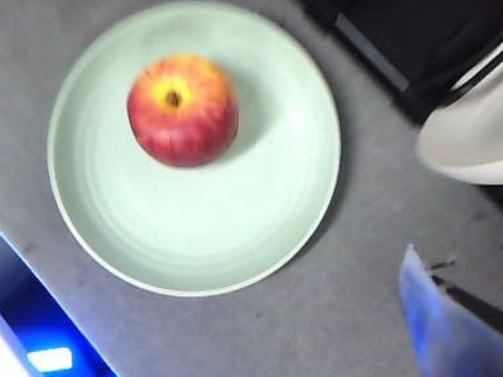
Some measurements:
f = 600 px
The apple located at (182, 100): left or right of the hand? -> left
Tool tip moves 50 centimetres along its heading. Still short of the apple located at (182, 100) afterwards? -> No.
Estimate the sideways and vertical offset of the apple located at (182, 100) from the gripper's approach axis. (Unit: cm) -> left by 1.0 and down by 2.4
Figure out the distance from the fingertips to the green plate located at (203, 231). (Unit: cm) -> 29.0
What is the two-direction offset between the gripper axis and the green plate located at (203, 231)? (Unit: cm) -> right by 0.3 and down by 12.5
